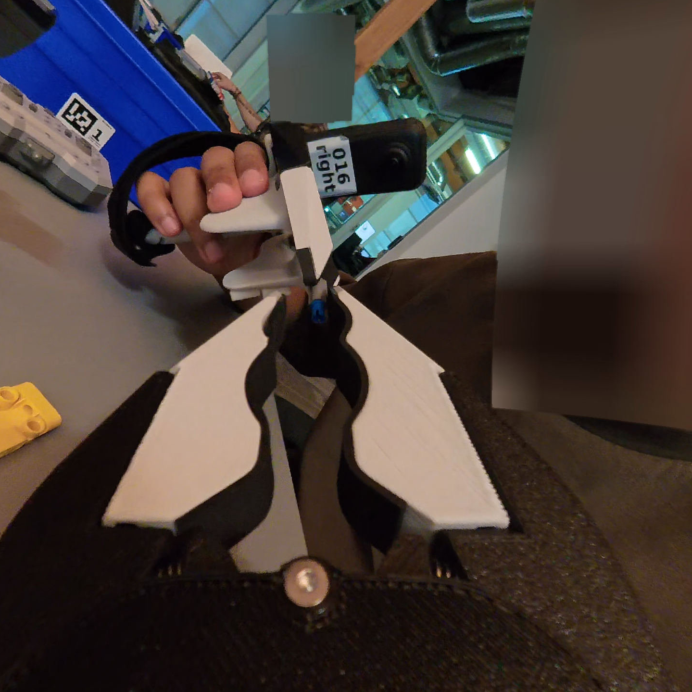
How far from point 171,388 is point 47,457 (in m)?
0.108

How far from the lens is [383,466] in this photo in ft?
0.243

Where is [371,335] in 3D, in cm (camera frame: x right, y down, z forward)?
(0.7, -0.3, 11.1)

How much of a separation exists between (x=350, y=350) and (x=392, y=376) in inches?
0.55

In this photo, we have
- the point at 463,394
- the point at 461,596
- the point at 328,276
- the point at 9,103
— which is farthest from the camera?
the point at 9,103

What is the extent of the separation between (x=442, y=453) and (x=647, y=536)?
0.203m

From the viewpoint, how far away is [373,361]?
0.101m

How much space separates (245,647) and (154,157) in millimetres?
249

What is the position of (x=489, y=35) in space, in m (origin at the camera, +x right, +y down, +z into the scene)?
(1.142, -2.500, 3.171)

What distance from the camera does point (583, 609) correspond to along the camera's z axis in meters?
0.057

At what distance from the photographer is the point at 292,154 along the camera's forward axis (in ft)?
0.598

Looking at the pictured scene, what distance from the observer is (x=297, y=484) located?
1.040 ft

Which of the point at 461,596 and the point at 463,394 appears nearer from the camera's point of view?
the point at 461,596

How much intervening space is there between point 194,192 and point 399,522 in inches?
8.23

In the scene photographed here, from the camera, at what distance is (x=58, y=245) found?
9.46 inches

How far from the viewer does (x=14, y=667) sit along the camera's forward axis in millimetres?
45

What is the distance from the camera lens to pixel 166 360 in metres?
0.257

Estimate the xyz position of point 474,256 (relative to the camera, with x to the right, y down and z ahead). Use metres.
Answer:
(0.131, -0.093, 0.411)

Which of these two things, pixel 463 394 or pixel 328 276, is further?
pixel 328 276

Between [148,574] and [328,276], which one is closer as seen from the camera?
[148,574]

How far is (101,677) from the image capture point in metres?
0.042

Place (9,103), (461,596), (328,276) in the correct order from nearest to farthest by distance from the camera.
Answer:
(461,596), (328,276), (9,103)

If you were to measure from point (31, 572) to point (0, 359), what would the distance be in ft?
0.495
